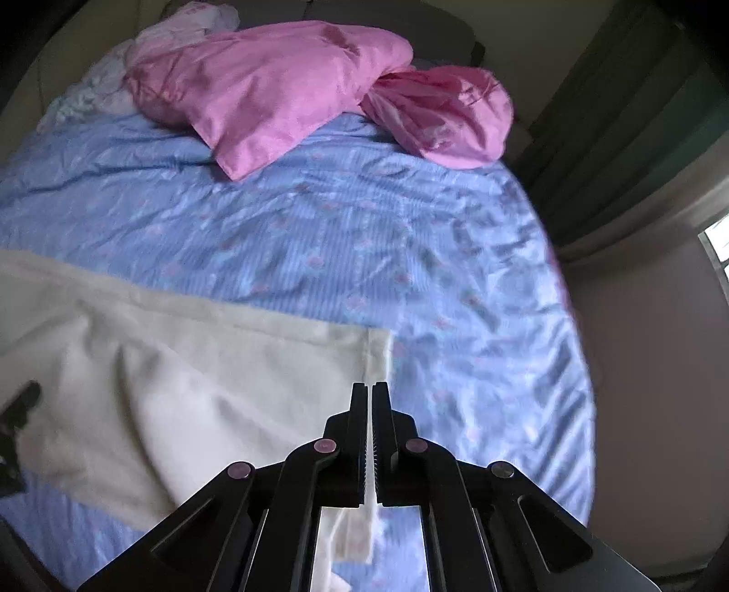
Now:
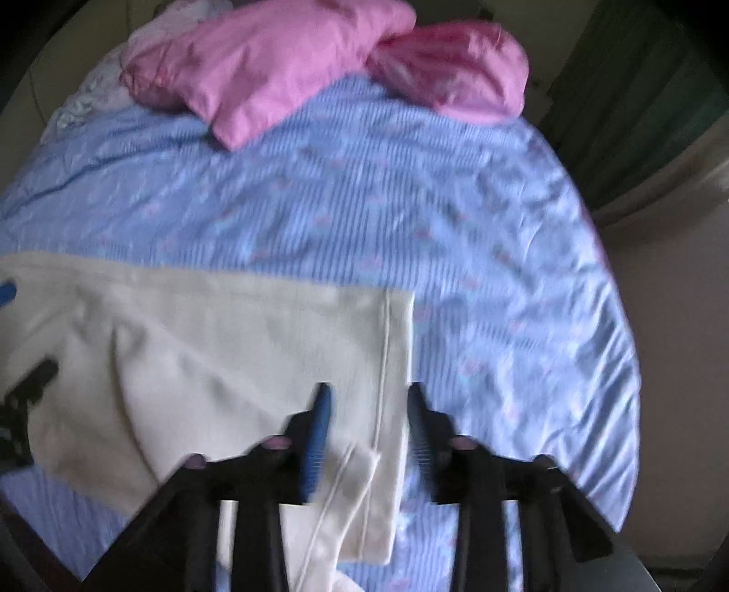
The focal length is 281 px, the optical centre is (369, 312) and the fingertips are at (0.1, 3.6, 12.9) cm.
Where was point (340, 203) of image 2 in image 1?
[331, 245]
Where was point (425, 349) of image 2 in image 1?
[399, 379]
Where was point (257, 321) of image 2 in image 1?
[256, 349]
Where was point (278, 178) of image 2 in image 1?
[276, 215]
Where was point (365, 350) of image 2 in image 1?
[349, 380]
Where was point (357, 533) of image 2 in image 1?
[342, 535]
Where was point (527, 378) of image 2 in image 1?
[487, 405]
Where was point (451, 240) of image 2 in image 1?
[426, 284]
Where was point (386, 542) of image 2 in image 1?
[367, 543]
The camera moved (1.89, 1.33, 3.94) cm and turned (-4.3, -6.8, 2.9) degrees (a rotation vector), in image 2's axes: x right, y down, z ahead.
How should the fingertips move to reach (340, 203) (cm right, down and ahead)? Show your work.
Match in image 1: (331, 245)
Lens distortion: too large to triangulate
Estimated depth ≈ 26.9 cm
Right of the camera ≈ -3.0 cm
Down from the camera ≈ -11.1 cm
From the fingertips = (right, down, depth) - fingertips = (-3.0, -11.1, 26.9) - (0.1, 3.6, 12.9) = (-3.1, -14.7, 14.0) cm
Between the fingers? no
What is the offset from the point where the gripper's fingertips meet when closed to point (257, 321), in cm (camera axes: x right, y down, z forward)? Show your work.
Match in image 1: (256, 349)
Lens distortion: small
Without the rotation = (256, 349) rotated by (4.3, 6.8, -2.9) degrees = (295, 331)
Shift in x = 295 - 257 = 38 px
Pixels from centre = 295 - 369 = -74 px
Depth = (focal length · move right - pixels from centre · move ahead) / shift = (281 · 1.89 - (-74) · 3.94) / 38 = (531.09 - (-291.56)) / 38 = 822.65 / 38 = 21.6 cm
Right of the camera ≈ -9.2 cm
Down from the camera ≈ 0.7 cm
From the fingertips = (right, down, depth) - fingertips = (-9.2, 0.7, 21.6) - (0.1, 3.6, 12.9) = (-9.3, -2.9, 8.7) cm
Between the fingers? no
